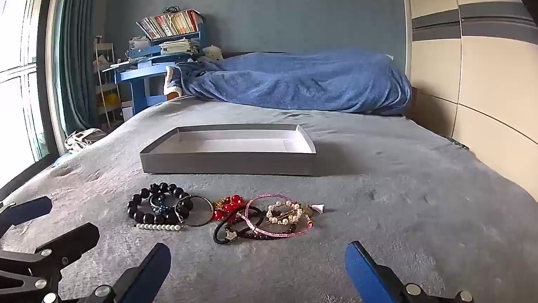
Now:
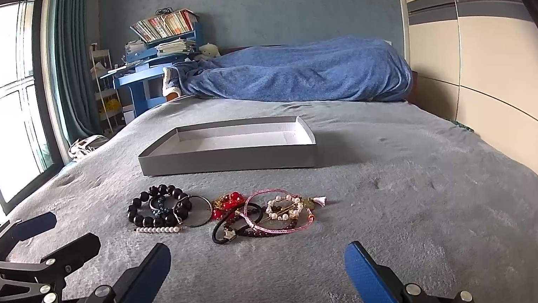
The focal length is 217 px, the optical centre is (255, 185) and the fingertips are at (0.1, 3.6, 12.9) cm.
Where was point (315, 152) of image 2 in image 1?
[314, 161]
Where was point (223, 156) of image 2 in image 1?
[224, 159]
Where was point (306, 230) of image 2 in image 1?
[305, 235]
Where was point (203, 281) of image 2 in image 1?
[204, 279]
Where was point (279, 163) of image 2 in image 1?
[278, 169]
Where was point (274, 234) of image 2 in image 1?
[274, 238]
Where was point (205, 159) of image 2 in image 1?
[206, 161]
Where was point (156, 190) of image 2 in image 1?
[157, 187]
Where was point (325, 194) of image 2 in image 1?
[322, 202]
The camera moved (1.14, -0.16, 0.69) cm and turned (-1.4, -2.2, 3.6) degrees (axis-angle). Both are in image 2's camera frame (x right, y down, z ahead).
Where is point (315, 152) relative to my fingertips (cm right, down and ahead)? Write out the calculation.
Match in image 1: (314, 161)
Lens distortion: small
With the camera's turn undone = (314, 161) rotated by (1.4, 2.2, -3.6) degrees = (321, 151)
Shift in x = 321 - 315 = 6 px, too small to triangulate
Depth ≈ 30.9 cm
Right of the camera ≈ 8.9 cm
Down from the camera ≈ -4.9 cm
From the fingertips = (right, down, depth) - fingertips = (8.9, -4.9, 30.9) - (0.1, 3.6, 12.9) = (8.8, -8.5, 18.0) cm
Would closing now pinch that exact spot? no
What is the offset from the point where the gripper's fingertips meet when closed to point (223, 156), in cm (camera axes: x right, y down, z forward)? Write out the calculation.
Match in image 1: (224, 159)
Lens distortion: small
With the camera's turn undone = (224, 159) rotated by (1.4, 2.2, -3.6) degrees = (231, 155)
Shift in x = 231 - 223 = 8 px, too small to triangulate
Depth ≈ 31.7 cm
Right of the camera = (x - centre x) · depth / focal length = (223 - 255) · 31.7 / 217 = -4.7 cm
Down from the camera = (y - centre y) · depth / focal length = (156 - 185) · 31.7 / 217 = -4.2 cm
From the fingertips = (right, down, depth) - fingertips = (-4.7, -4.2, 31.7) - (0.1, 3.6, 12.9) = (-4.8, -7.8, 18.8) cm
Would closing now pinch that exact spot? no
